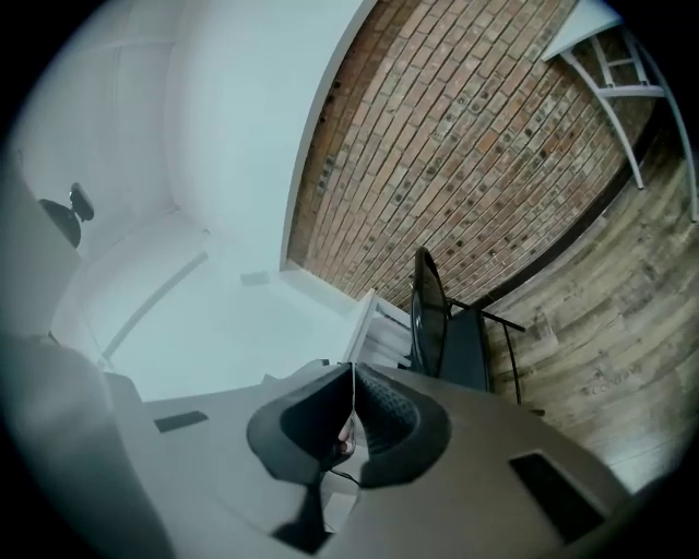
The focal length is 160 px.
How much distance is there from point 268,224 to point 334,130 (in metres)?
0.664

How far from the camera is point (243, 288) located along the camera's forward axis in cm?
112.6

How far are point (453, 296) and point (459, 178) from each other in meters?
0.708

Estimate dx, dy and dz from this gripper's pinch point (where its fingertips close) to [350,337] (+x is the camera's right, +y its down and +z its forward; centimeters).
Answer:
(-0.8, 19.7, 62.9)

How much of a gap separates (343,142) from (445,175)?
48.8cm

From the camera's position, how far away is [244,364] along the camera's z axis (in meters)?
0.867

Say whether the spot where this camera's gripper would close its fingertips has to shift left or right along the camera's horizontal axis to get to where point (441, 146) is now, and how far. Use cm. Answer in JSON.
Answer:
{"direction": "right", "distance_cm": 37.2}

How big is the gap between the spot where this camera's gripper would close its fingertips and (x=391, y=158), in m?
0.821

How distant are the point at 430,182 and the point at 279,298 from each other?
1207mm

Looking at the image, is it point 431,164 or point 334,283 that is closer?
point 431,164

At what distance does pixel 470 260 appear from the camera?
0.789 meters

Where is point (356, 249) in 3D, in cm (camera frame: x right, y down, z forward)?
(2.1, -21.4, 103.0)

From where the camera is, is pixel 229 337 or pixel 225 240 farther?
pixel 225 240

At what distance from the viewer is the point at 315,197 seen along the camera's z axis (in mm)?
884

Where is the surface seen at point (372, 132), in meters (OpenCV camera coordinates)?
(0.086, -0.662, 0.573)

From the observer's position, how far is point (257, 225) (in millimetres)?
989

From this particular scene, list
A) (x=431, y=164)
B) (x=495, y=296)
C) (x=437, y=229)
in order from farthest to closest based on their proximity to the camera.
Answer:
(x=495, y=296) > (x=437, y=229) > (x=431, y=164)

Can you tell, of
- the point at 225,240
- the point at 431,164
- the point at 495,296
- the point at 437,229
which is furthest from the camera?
the point at 225,240

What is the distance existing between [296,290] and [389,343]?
0.857m

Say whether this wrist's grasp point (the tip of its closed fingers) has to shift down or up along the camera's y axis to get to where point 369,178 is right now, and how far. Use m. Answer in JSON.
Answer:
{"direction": "up", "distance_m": 0.562}

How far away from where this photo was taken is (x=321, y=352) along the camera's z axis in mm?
1095

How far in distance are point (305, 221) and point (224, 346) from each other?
0.978m

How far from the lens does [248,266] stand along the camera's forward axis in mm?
1235

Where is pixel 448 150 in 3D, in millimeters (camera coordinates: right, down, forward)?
(393, -552, 516)

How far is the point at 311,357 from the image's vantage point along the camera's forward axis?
1.053 meters

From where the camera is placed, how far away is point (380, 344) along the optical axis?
130.1 centimetres
